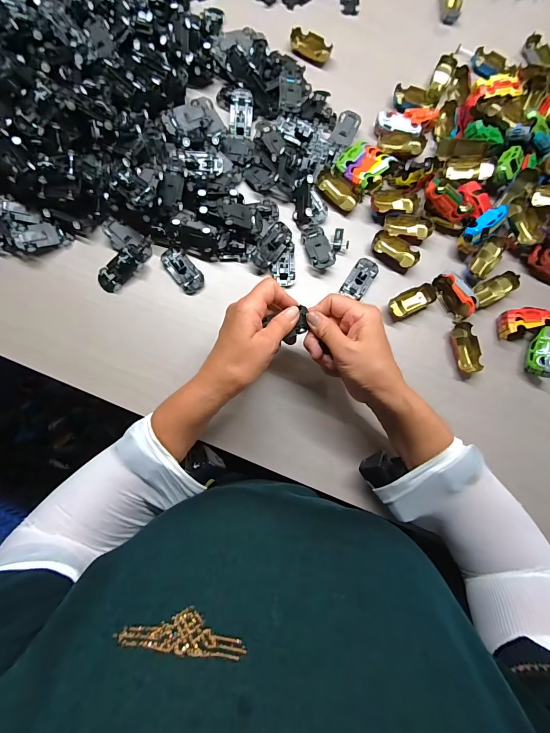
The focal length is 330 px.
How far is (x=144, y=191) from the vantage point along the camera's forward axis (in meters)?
0.380

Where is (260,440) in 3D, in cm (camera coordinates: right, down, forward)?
(-1.8, 8.9, 39.7)

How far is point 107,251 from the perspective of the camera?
42.6cm

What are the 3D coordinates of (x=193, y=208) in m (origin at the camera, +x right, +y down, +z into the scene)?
(-0.103, -0.200, 0.418)

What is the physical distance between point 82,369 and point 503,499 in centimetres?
48.2

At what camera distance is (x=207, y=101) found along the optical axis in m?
0.450

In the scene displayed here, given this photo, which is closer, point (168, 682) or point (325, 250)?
point (168, 682)

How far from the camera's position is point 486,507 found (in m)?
0.311

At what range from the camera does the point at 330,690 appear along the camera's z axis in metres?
0.166

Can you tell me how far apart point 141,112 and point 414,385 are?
0.494m

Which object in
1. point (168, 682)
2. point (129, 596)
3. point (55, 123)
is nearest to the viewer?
point (168, 682)

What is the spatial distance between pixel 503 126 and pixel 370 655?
24.71 inches

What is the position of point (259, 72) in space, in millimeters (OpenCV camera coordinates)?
(-21, -411, 460)

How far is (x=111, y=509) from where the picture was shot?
31.2 cm

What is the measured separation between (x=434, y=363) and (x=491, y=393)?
8.3 centimetres

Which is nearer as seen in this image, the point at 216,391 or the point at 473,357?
the point at 216,391

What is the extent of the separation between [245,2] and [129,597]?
2.484 feet

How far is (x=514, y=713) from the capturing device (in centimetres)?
17.9

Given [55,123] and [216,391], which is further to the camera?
[55,123]

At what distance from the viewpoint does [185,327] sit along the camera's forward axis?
42.3 centimetres

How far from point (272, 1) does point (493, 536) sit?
2.537 ft

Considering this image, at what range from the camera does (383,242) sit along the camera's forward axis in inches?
17.49

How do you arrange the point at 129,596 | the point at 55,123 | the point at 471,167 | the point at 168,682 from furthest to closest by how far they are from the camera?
the point at 471,167 → the point at 55,123 → the point at 129,596 → the point at 168,682
